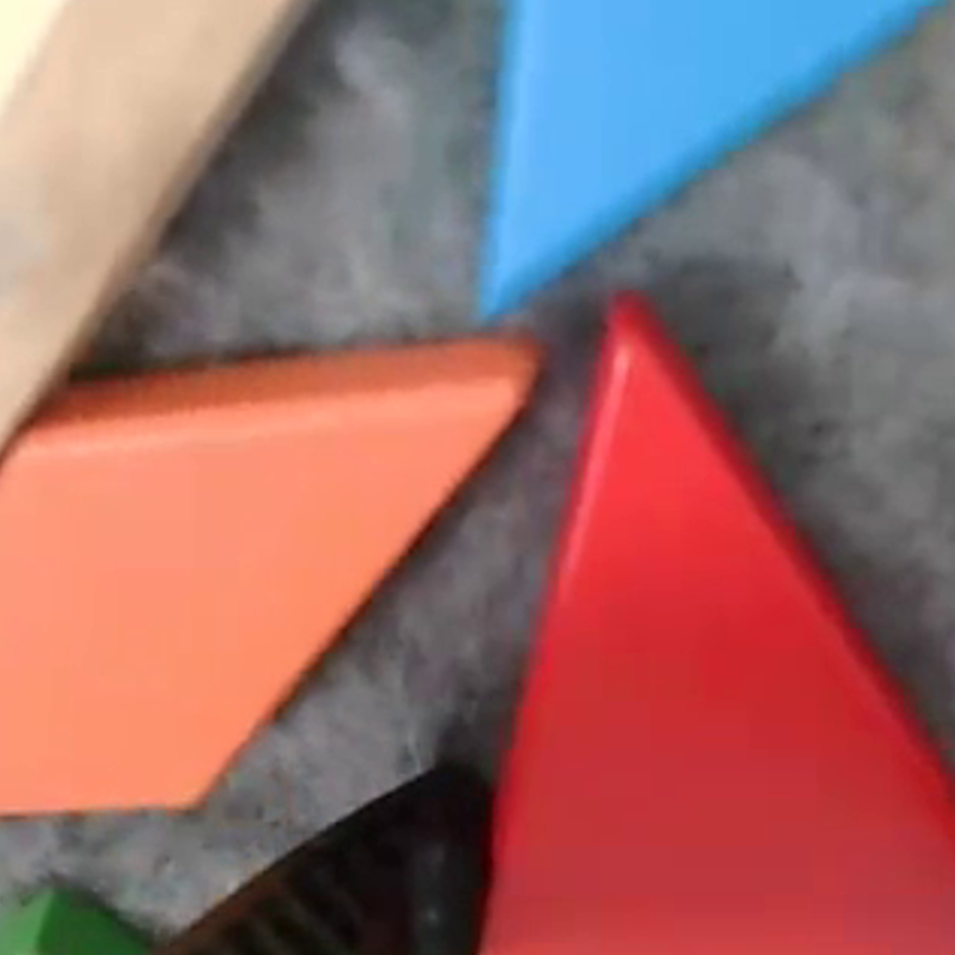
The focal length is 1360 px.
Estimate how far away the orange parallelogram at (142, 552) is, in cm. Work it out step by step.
True size ~ 2.5 cm
Opposite edges: (10, 443), (298, 682)
Apparent size = sqrt((298 - 10)**2 + (682 - 443)**2) = 374 px
Distance = focal length * true size / apparent size = 1360 * 2.5 / 374 = 9.1 cm
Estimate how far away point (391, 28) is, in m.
0.082
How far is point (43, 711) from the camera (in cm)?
10.4
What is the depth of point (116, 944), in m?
0.123
